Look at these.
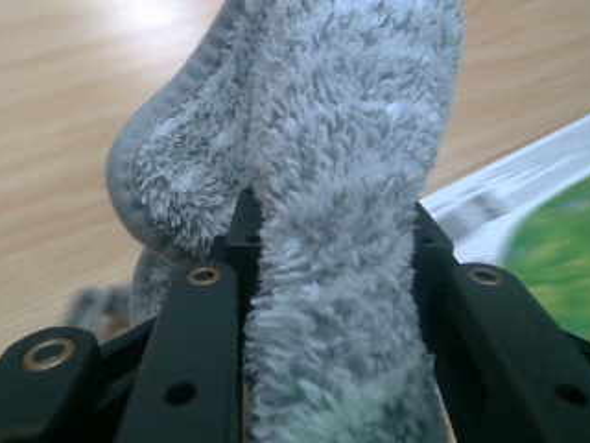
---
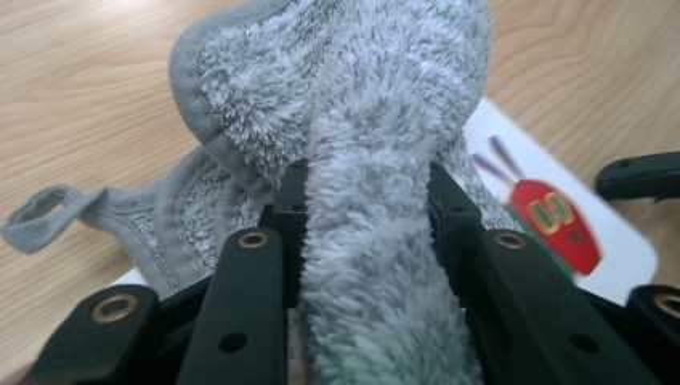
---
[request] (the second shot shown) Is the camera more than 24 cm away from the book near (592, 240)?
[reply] Nope
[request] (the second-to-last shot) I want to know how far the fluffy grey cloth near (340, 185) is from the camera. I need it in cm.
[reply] Approximately 7.7 cm
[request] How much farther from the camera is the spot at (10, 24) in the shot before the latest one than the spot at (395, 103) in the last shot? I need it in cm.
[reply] 15.1 cm
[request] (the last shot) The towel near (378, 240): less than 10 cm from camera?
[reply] Yep
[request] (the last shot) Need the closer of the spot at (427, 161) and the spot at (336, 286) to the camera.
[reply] The spot at (336, 286)
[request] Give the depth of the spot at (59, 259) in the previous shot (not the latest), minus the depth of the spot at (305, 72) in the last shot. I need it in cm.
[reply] 6.3 cm
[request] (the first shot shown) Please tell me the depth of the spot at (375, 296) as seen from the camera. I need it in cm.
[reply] Approximately 7.2 cm
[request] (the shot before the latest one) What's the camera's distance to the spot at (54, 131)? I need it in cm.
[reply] Approximately 20.2 cm
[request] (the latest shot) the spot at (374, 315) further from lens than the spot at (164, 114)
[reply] Nope
